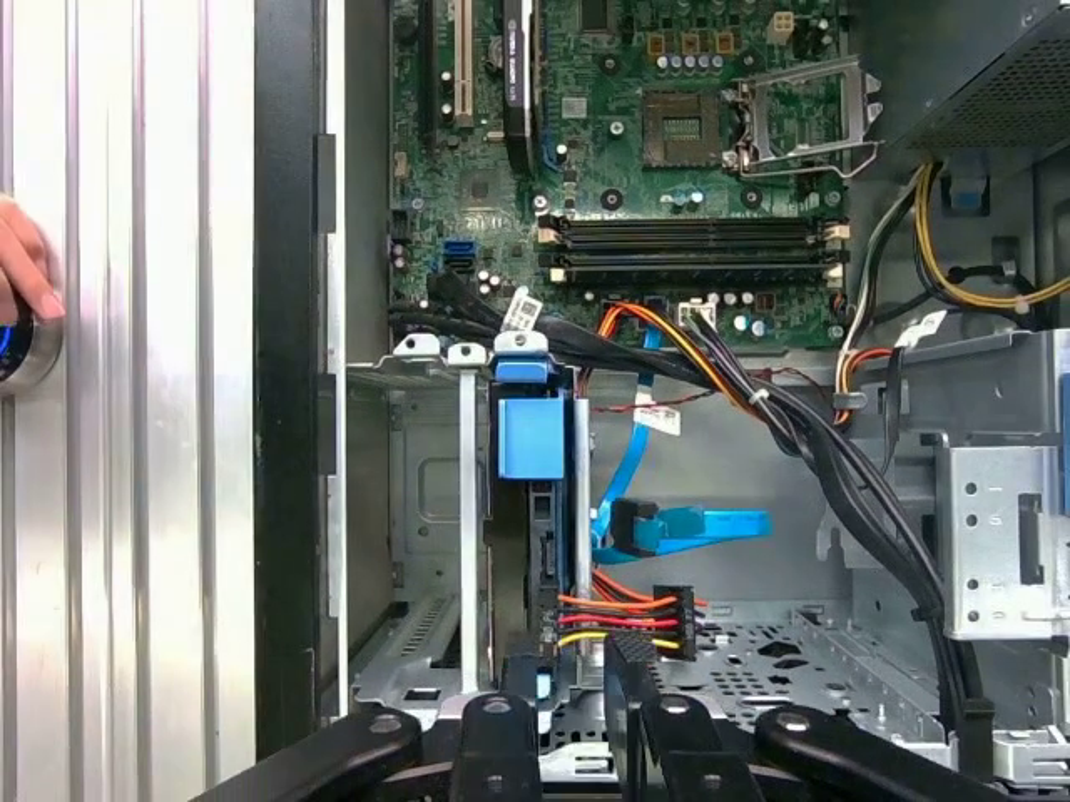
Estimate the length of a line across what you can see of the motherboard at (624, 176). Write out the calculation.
Actual size ≈ 24.0 cm
Edge pixels: (393, 176), (841, 176)
Size in the image = 841 - 393 = 448 px
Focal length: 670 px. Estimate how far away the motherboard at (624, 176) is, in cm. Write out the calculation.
Depth = focal length × actual size / size in the image = 670 × 24.0 / 448 = 35.9 cm
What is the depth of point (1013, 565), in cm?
20.6
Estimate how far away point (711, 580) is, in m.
0.37
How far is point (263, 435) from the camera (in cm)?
20.2
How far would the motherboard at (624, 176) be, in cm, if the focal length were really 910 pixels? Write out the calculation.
Depth = focal length × actual size / size in the image = 910 × 24.0 / 448 = 48.8 cm
